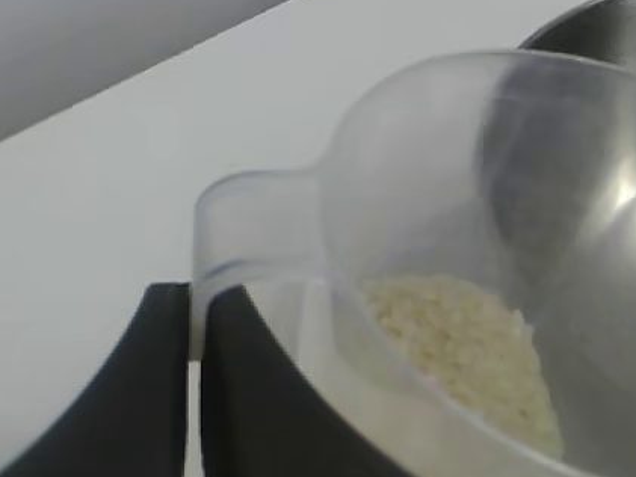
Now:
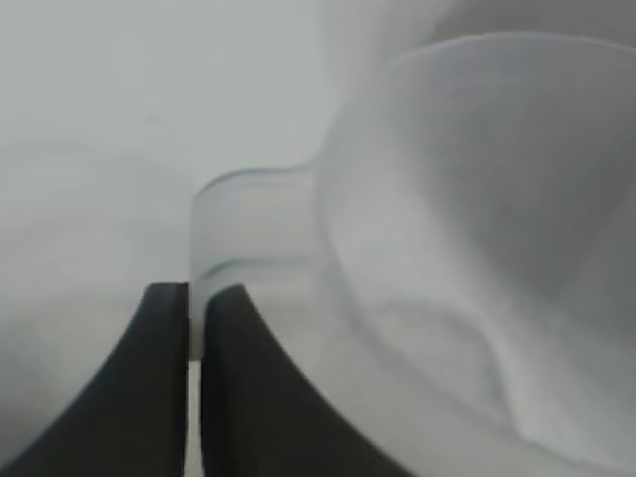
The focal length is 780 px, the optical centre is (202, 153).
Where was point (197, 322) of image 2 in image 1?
on the gripper
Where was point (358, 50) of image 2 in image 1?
hidden
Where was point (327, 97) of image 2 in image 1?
out of view
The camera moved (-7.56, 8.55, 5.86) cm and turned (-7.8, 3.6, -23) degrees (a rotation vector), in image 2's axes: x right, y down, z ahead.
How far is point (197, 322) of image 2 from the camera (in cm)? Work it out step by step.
Match in image 1: it moves with the camera, so can't triangulate
Depth by eye ≈ 10.7 cm
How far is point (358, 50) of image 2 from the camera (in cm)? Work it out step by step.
Match in image 1: hidden, so can't triangulate
Depth by eye ≈ 24.0 cm
